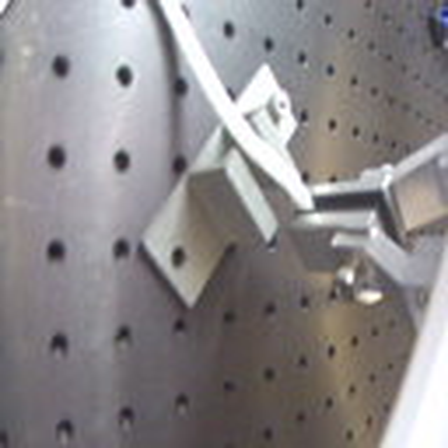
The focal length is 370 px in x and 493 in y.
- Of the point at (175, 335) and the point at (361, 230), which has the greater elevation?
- The point at (361, 230)
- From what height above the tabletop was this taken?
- 12.9 centimeters
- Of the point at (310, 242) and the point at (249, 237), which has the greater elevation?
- The point at (310, 242)
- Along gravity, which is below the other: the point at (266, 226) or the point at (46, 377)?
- The point at (46, 377)
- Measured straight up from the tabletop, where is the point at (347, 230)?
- 6.1 centimeters
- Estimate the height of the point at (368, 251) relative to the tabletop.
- 7.1 centimeters
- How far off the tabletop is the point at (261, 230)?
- 2.8 centimeters
